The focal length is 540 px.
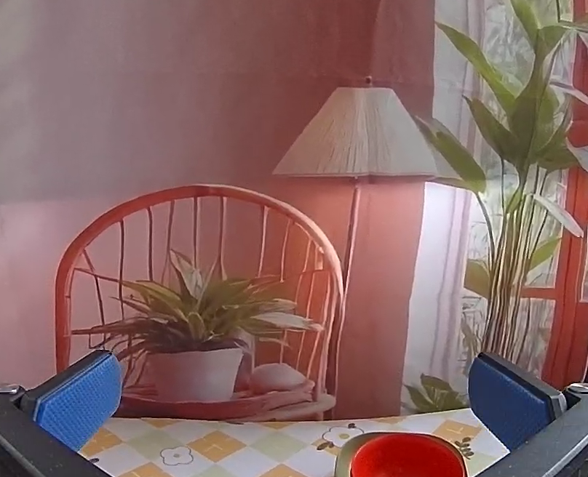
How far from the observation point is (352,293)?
805 mm

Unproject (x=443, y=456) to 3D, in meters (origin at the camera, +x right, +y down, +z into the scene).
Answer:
(0.162, 0.238, 0.545)

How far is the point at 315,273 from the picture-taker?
30.63 inches

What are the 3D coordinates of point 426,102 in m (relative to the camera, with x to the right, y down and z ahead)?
(0.187, -0.192, 0.737)

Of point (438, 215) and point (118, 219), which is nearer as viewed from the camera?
point (118, 219)

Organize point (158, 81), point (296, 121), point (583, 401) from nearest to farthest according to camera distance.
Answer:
point (583, 401)
point (158, 81)
point (296, 121)

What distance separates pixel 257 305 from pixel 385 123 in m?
0.313

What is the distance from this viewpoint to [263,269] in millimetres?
754

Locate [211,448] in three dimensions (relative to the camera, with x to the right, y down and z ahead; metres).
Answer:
(-0.106, 0.271, 0.663)

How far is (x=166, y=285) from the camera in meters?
0.723

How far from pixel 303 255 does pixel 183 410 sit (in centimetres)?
30.1

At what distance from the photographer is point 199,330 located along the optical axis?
2.515ft

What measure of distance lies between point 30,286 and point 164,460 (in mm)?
288

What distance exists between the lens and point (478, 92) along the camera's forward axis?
2.490ft

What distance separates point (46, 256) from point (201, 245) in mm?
208

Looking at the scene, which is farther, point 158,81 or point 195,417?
point 195,417

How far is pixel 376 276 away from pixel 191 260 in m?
0.275

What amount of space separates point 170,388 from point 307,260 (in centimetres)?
28.3

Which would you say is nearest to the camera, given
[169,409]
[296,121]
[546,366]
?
[296,121]

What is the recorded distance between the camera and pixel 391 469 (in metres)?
0.561

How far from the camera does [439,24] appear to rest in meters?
0.709

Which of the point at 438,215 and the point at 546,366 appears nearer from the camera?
the point at 438,215

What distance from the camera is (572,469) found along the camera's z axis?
0.233 feet
